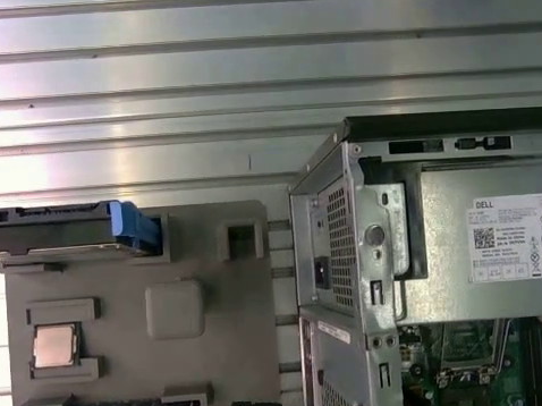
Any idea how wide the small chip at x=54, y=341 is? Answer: 3.3 centimetres
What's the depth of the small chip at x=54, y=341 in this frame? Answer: 35.6 centimetres
